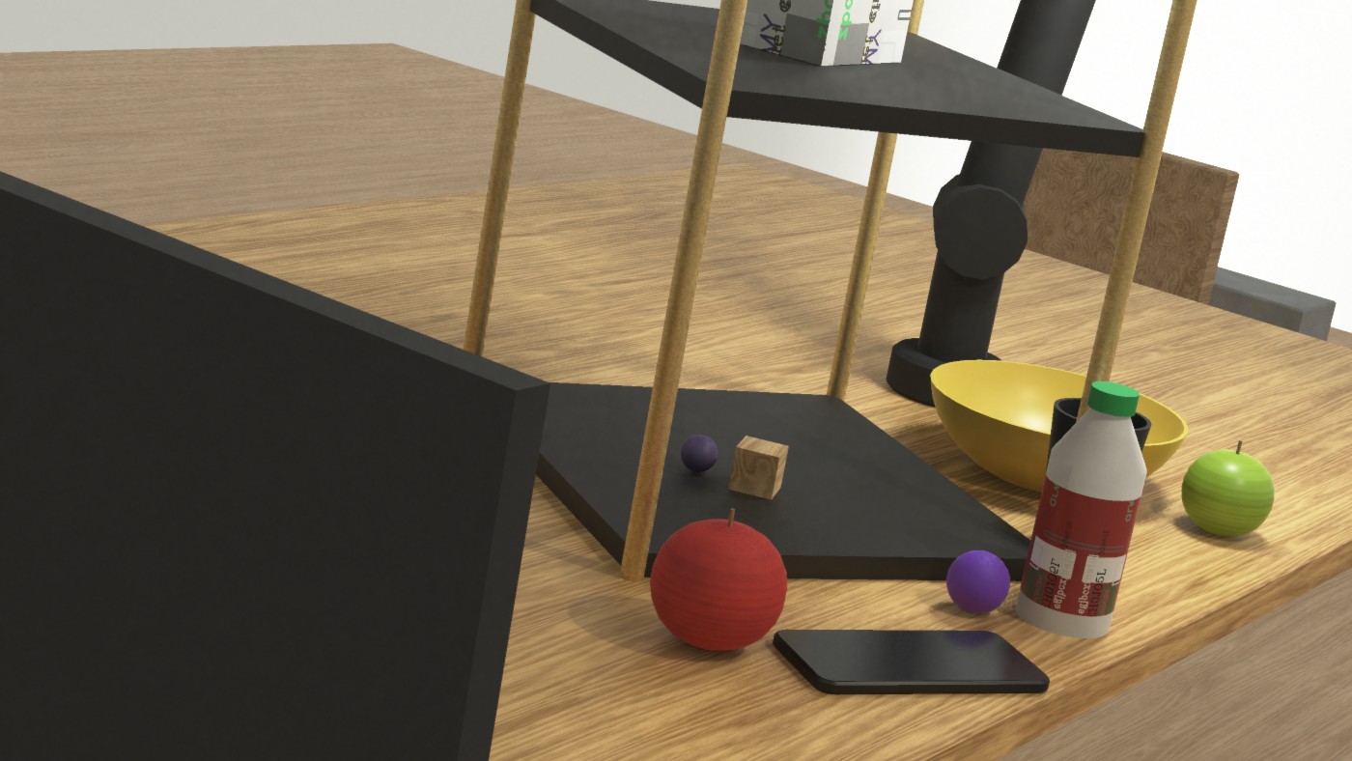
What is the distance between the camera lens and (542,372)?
186.2 cm

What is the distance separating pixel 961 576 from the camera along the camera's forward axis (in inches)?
58.93

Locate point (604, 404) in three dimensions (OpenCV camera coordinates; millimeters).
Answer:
(-52, 17, 1754)

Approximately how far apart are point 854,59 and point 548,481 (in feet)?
1.13

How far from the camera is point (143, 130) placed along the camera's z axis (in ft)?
19.37

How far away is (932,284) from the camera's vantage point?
1.97 metres

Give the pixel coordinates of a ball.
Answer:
[978, 581]

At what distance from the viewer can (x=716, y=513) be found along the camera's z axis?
1564 millimetres

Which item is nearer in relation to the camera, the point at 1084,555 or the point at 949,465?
the point at 1084,555

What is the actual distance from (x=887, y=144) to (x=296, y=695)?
966mm

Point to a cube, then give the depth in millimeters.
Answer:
(758, 467), 1607 millimeters

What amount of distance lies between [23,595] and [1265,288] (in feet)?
13.02

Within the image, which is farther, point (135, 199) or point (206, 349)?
point (135, 199)

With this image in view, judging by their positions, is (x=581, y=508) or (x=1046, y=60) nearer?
(x=581, y=508)

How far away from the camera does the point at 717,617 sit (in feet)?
4.42

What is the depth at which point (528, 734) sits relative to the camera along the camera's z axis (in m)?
1.23

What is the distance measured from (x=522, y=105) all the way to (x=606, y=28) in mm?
5625

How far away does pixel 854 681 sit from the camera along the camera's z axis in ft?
4.44

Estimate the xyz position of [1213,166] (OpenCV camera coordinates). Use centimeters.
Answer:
(91.9, -36.6, 411.1)
